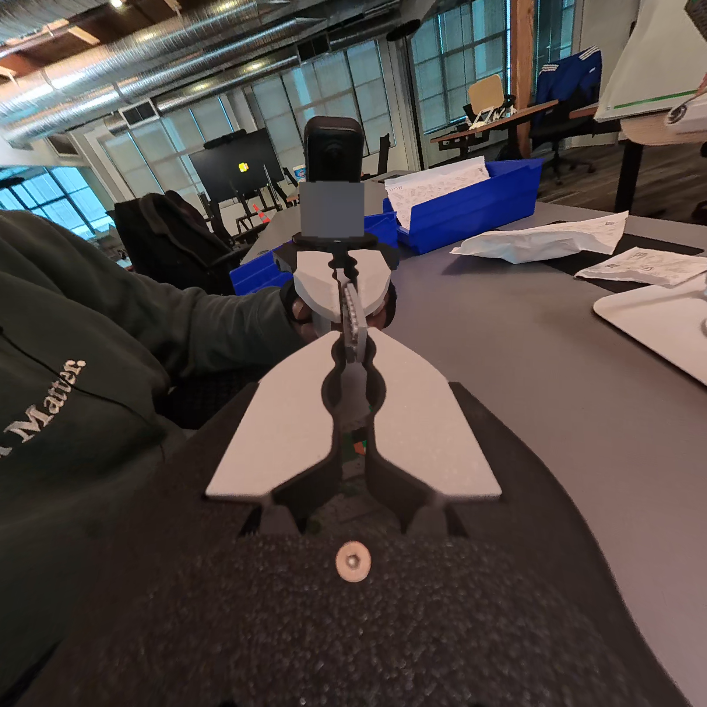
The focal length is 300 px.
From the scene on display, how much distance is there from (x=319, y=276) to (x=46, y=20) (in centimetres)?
444.8

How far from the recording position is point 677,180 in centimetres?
240.0

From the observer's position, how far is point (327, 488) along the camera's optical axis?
73 millimetres

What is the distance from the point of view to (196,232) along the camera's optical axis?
145.9 cm

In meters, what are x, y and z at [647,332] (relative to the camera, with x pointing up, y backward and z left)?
(0.020, -0.282, -0.279)

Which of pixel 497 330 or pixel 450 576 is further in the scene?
pixel 497 330

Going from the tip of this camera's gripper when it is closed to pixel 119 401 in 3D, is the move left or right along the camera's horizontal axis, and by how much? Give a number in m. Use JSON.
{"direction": "left", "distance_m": 0.211}

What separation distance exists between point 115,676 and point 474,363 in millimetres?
326

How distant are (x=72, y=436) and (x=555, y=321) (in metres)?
0.47

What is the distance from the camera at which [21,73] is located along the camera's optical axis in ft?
12.12

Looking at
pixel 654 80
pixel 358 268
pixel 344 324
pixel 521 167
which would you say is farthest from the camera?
pixel 521 167

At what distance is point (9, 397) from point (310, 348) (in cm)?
23.0

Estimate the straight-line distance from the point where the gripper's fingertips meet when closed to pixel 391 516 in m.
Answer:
0.14

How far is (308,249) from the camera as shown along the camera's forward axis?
233 mm

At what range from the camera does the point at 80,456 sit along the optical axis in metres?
0.22

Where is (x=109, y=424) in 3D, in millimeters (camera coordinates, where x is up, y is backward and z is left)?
(-59, -250, 205)

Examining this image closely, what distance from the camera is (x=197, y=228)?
1.46 meters

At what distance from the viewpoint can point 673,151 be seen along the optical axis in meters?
3.06

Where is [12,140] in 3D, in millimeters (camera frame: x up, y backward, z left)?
(2937, -4082, 4695)

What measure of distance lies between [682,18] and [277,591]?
17.58 inches

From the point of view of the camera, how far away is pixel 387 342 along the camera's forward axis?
116 millimetres

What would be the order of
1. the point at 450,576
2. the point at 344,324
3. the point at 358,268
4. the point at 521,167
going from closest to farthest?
the point at 450,576 → the point at 344,324 → the point at 358,268 → the point at 521,167

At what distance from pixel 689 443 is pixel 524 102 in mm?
4891

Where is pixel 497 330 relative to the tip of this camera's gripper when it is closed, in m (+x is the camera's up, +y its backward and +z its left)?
(0.020, -0.212, -0.173)

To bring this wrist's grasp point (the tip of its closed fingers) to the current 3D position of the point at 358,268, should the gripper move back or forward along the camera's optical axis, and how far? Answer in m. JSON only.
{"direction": "forward", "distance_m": 0.048}

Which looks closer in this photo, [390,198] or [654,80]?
[654,80]

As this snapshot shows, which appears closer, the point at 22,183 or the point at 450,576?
the point at 450,576
